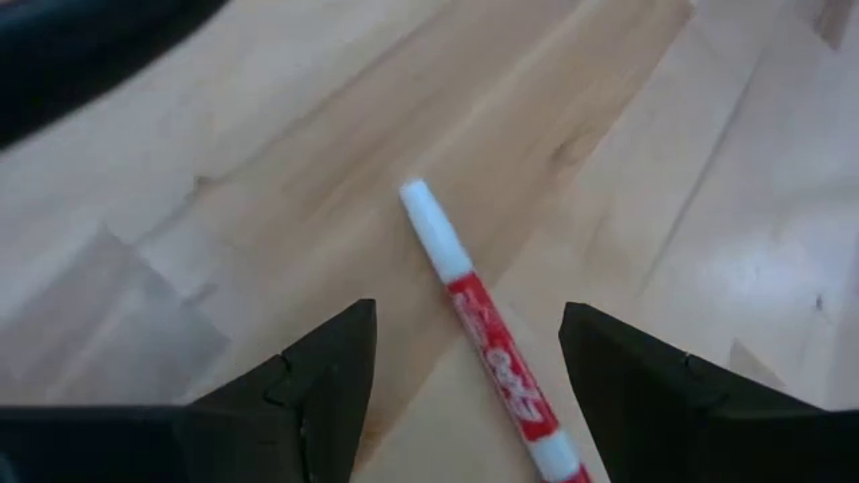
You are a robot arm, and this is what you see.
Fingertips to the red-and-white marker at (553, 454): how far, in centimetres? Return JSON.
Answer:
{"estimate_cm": 4.4}
